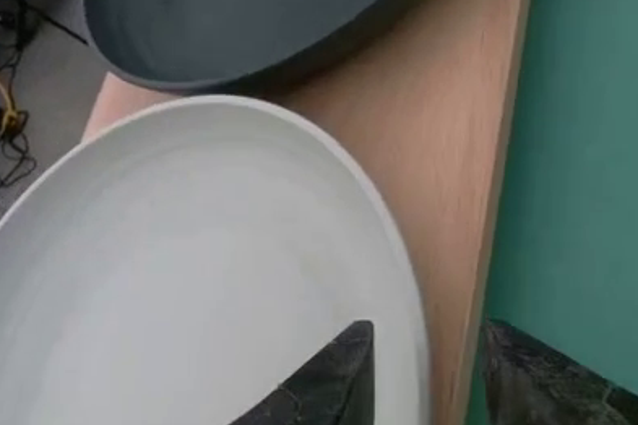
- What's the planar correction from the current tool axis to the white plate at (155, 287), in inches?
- 3.8 inches left and 0.8 inches down.
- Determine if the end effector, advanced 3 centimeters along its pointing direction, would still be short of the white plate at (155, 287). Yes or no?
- yes
